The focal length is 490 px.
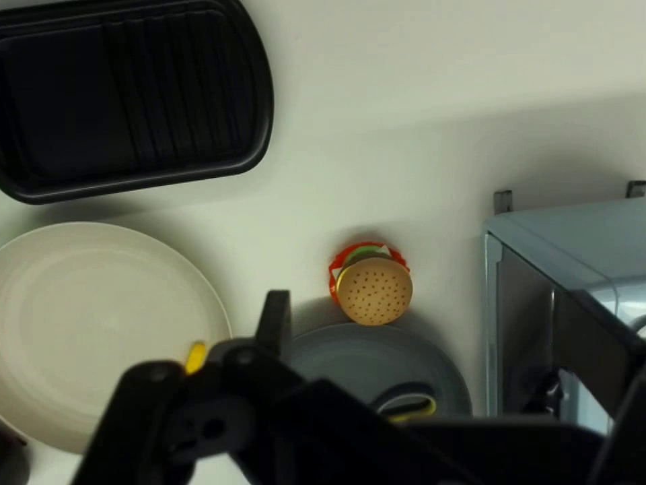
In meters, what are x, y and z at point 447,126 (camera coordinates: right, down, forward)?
(0.115, -0.108, 0.458)

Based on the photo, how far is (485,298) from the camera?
491 mm

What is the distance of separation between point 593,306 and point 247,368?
9.9 cm

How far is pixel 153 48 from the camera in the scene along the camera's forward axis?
16.33 inches

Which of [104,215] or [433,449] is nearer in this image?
[433,449]

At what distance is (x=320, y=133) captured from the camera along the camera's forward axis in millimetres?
453

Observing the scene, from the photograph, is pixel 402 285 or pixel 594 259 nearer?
pixel 594 259

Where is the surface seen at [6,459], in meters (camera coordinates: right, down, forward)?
(-0.312, 0.214, 0.489)

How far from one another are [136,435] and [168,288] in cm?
41.1

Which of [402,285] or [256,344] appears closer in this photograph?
[256,344]

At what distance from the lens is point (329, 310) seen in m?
0.51

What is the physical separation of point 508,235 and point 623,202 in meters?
0.14

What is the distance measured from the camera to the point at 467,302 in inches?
20.30

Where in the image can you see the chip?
(196, 357)

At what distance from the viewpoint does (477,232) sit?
1.617ft

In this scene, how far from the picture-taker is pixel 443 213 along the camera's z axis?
485 mm

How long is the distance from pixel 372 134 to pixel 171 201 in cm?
19.8

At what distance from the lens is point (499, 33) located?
0.44 m
